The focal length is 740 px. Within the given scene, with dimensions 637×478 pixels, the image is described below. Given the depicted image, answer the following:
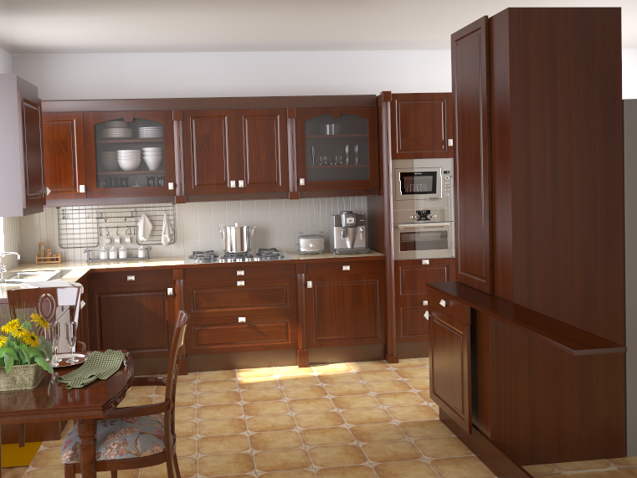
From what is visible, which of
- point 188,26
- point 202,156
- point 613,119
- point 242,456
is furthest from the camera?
point 202,156

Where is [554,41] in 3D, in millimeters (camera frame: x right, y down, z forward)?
(1114, -934, 3508)

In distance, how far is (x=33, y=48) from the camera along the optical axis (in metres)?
5.40

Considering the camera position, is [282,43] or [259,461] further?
[282,43]

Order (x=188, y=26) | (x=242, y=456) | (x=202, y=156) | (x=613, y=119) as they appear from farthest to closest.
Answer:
(x=202, y=156) → (x=188, y=26) → (x=242, y=456) → (x=613, y=119)

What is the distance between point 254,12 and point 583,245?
236 cm

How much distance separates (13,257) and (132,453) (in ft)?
11.5

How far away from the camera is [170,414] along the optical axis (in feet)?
8.36

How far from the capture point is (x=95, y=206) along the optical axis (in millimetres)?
5813

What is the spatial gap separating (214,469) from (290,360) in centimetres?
196

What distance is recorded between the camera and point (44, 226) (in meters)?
5.76

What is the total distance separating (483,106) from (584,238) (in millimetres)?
813

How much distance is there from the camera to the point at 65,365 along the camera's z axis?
8.94ft

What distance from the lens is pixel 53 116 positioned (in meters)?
5.27

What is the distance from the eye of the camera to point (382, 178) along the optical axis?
5612 mm

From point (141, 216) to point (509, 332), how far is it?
3298mm

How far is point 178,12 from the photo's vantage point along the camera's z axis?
4.43m

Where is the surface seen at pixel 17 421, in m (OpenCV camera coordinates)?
(-0.90, 0.55, 2.22)

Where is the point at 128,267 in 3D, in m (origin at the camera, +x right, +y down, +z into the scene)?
(-1.37, 0.20, 5.29)

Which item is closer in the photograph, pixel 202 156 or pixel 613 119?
pixel 613 119

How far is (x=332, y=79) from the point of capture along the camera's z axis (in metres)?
6.04

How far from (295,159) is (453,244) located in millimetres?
1370

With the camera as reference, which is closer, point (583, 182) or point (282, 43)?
point (583, 182)
